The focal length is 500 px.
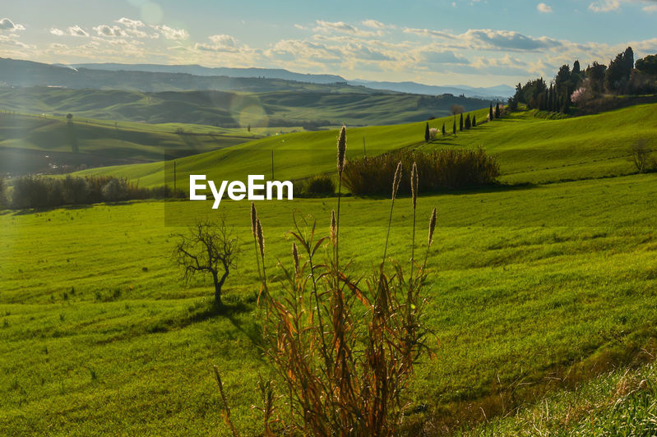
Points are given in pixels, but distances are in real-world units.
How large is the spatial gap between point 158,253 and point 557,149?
61501 mm

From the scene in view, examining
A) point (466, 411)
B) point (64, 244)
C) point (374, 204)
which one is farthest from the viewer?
point (374, 204)

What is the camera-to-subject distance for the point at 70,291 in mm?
29855

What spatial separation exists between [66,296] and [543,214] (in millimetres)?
33161

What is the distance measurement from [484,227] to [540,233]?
17.4ft

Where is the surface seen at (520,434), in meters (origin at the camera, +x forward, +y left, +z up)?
(6.52, -2.42, -2.72)

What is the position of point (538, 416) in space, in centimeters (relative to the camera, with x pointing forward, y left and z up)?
(726, -295, -277)

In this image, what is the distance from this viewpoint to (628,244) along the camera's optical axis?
2622 centimetres

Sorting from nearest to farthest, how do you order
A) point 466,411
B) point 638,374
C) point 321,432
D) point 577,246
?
1. point 321,432
2. point 638,374
3. point 466,411
4. point 577,246

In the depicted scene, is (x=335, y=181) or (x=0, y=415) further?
(x=335, y=181)

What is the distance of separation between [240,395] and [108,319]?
11.3m

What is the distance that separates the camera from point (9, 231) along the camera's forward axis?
55838mm

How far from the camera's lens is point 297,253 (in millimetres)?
5087

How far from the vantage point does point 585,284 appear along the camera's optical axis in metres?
20.4

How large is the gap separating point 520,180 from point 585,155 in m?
16.6

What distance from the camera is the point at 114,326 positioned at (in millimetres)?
22697

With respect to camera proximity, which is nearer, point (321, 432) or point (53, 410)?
point (321, 432)

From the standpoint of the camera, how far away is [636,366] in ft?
41.7

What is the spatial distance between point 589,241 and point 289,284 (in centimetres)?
2721

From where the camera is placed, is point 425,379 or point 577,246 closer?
point 425,379

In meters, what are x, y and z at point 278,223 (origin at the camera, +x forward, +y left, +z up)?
(48.82, 4.92, -0.45)

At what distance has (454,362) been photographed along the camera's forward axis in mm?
15727

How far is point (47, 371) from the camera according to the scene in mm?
18714
